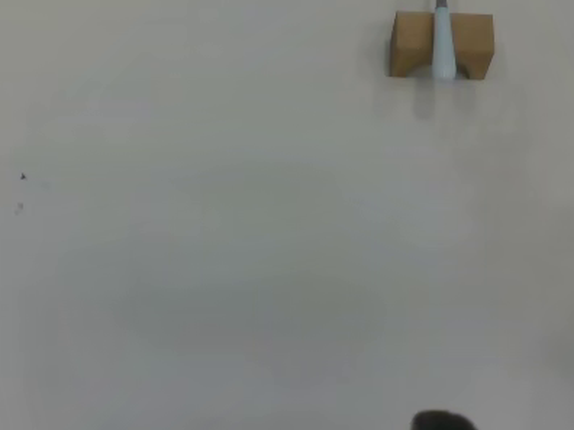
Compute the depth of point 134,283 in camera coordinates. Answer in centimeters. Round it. 51 centimeters
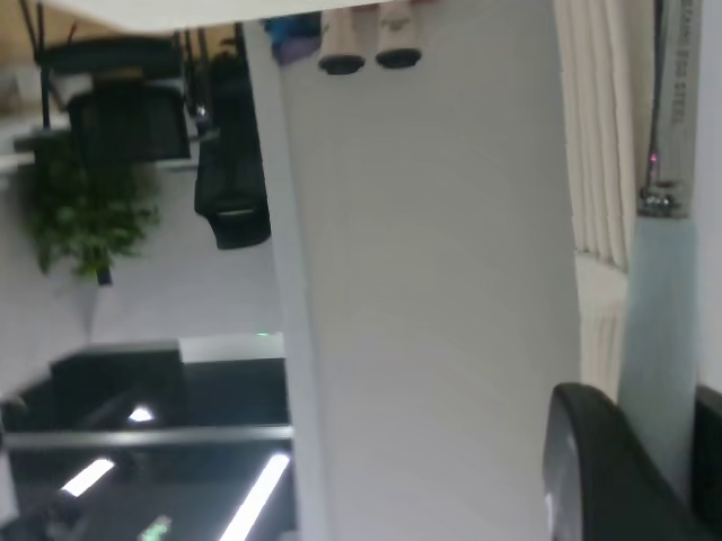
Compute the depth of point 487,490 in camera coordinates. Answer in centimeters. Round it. 170 centimeters
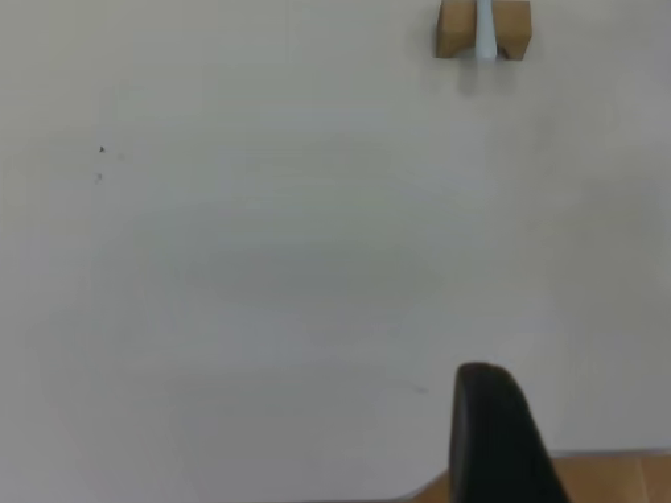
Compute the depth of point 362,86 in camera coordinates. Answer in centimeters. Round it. 57 centimeters
